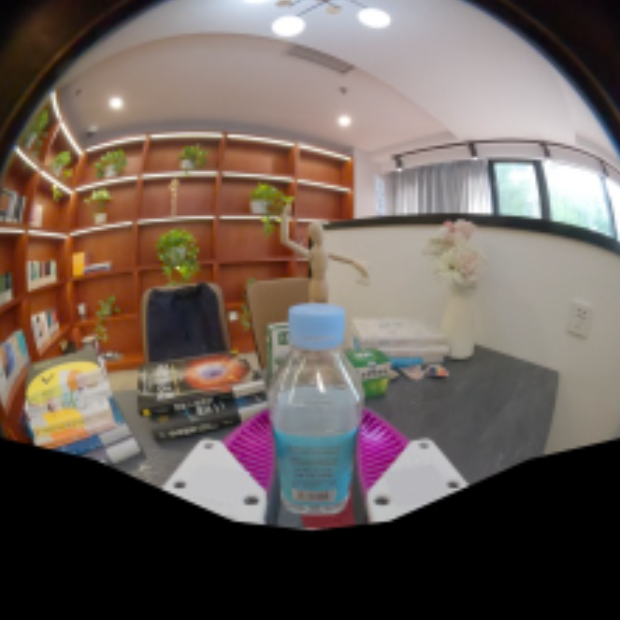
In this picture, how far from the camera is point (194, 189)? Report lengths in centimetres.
Point (194, 189) appears at a camera distance of 198.4 cm.

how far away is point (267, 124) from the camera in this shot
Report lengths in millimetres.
In this image, the depth of point (267, 124) is roughly 1962 mm.

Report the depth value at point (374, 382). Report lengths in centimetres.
From the lens, point (374, 382) is about 43.3 cm away.

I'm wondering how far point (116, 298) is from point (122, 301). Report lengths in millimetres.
Point (116, 298) lies at a distance from point (122, 301) of about 72 mm.

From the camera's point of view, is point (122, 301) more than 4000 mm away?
No

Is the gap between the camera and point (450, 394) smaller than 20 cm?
No

